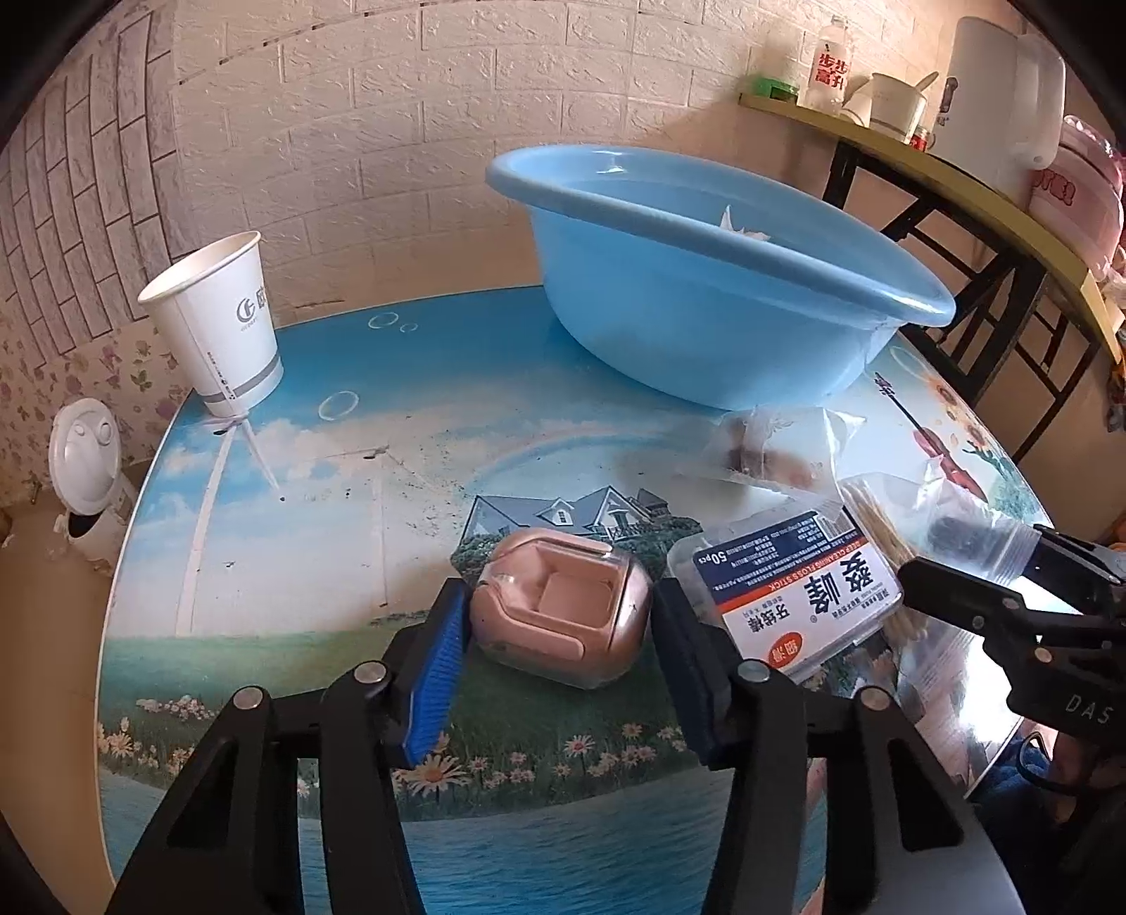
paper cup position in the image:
<219, 324>
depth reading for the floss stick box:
0.112 metres
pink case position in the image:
<560, 616>
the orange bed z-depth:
Not in this picture
